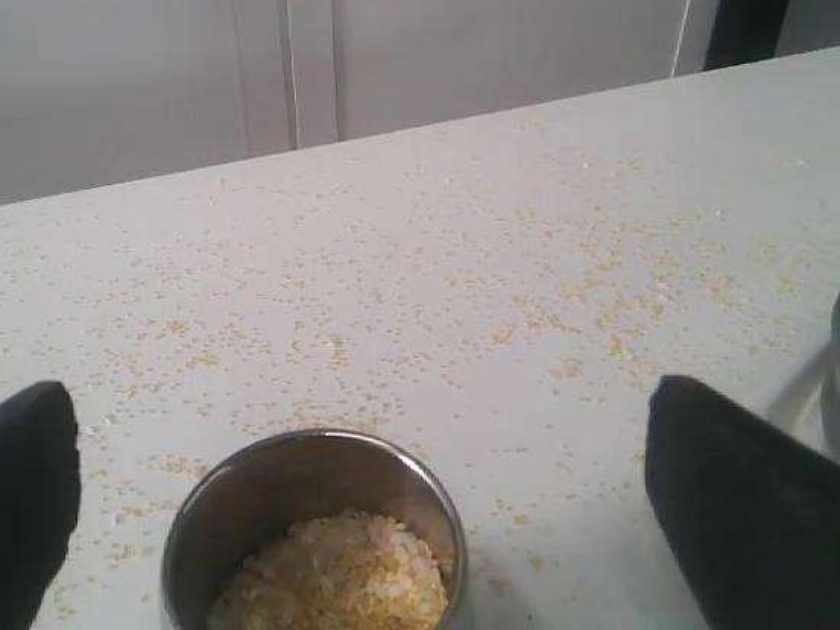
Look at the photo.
Moving straight along its axis, the tool tip reaches the level of the small steel cup seen at (287, 478) after 6.1 cm.
The side of the gripper that the small steel cup seen at (287, 478) is on is the left.
